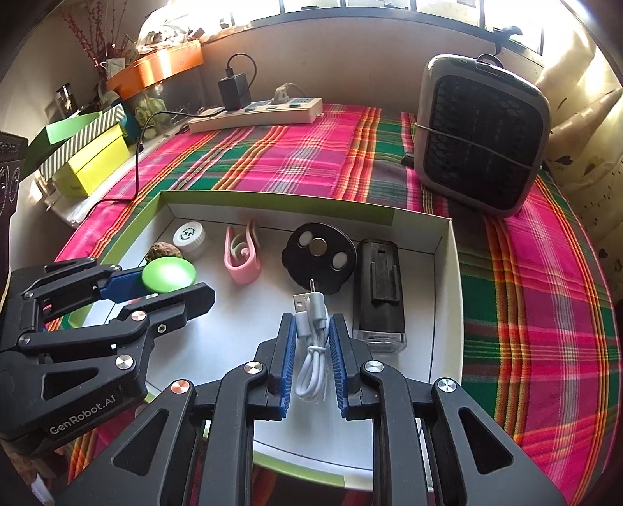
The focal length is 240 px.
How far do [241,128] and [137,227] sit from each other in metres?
0.27

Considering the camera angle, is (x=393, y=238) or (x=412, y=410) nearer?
(x=412, y=410)

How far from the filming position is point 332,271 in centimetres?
13.7

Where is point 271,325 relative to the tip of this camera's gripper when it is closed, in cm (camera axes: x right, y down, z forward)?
(-2.3, 0.1, 0.7)

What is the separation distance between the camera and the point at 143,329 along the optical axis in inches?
3.15

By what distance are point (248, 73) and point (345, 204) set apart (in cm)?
53.1

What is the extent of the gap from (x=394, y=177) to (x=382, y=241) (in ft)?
0.36

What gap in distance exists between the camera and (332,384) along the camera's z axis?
11.3cm

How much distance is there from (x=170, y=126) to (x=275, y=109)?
12.92 inches

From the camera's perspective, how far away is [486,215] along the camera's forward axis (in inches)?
6.96

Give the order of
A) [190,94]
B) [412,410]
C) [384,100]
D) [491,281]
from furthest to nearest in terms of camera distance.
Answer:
[190,94] → [384,100] → [491,281] → [412,410]

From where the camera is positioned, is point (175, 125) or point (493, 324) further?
point (175, 125)

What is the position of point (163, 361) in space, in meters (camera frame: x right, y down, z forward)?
(-0.095, 0.065, 0.125)

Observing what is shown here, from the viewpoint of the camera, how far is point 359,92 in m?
0.40

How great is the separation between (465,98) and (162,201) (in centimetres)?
27.1

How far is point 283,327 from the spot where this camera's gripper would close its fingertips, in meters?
0.03

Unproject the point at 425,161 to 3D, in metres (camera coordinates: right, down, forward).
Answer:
(0.099, -0.085, 0.176)

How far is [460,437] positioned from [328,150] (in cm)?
28.3

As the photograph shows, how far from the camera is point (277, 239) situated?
0.17 m

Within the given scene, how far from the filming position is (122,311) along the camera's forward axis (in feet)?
0.27

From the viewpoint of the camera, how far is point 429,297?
135 mm

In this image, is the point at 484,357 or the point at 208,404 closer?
the point at 208,404

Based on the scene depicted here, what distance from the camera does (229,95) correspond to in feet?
1.08

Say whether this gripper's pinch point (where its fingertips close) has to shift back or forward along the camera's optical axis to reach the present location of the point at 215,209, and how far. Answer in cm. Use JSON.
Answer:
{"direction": "forward", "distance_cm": 5.4}

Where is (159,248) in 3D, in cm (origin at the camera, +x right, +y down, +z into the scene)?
(-10.6, -0.9, 14.6)

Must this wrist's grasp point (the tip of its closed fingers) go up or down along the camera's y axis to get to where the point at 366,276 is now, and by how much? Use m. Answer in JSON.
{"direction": "up", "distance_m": 0.028}

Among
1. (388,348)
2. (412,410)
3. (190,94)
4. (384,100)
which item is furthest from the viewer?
(190,94)
